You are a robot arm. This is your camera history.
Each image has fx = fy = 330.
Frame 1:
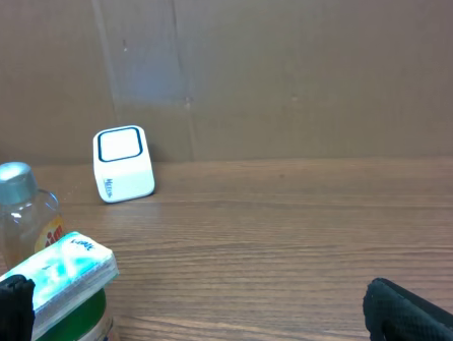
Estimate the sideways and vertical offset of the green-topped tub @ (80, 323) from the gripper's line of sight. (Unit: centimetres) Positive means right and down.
-8.9, 12.0

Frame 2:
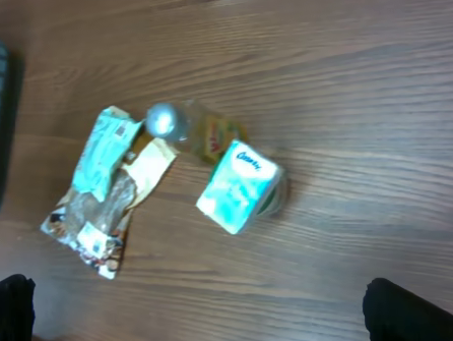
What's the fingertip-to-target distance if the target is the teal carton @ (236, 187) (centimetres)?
21.1

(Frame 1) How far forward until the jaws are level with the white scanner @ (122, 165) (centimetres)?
40.6

